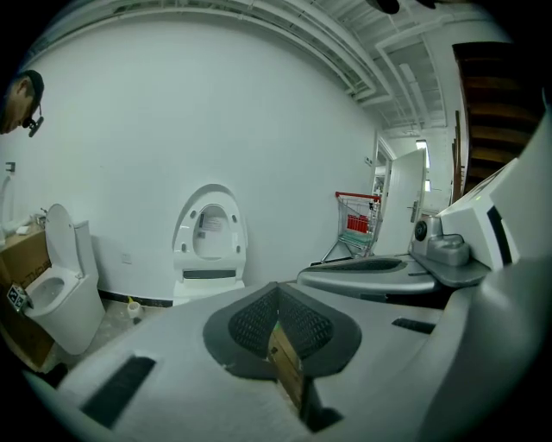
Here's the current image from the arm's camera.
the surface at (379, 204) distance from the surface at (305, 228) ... 72 centimetres.
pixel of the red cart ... (355, 219)
